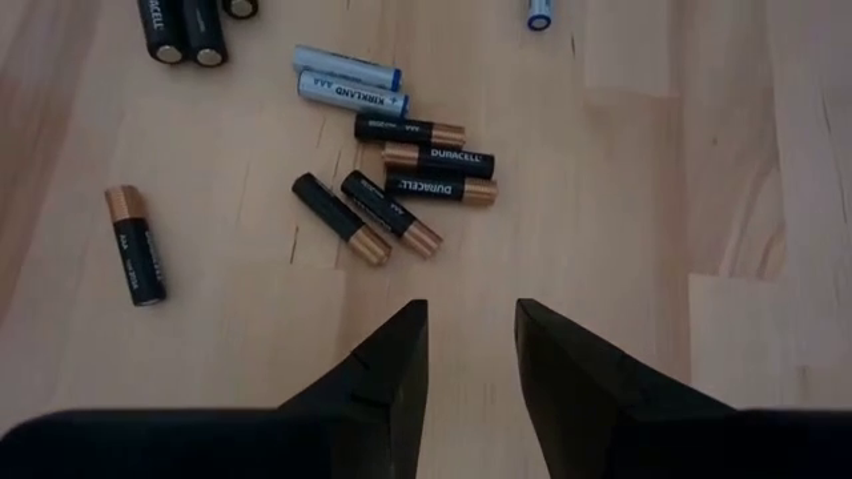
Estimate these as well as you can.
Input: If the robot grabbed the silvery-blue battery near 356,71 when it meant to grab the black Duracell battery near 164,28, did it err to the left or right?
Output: Right.
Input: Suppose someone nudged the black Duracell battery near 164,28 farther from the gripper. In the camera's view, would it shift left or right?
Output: Left.
